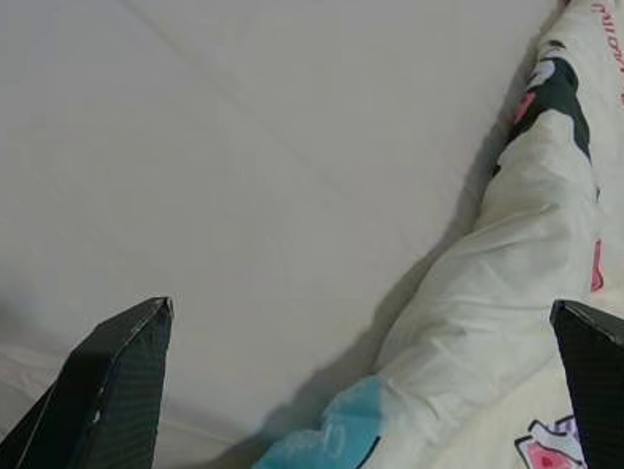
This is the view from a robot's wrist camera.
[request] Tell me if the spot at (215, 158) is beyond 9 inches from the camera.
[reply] yep
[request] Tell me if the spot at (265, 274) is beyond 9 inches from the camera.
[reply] yep
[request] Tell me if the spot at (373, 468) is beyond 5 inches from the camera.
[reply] yep
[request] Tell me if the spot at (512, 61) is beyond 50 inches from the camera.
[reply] nope
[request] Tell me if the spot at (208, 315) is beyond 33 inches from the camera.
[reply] nope
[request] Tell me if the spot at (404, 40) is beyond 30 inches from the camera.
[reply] nope
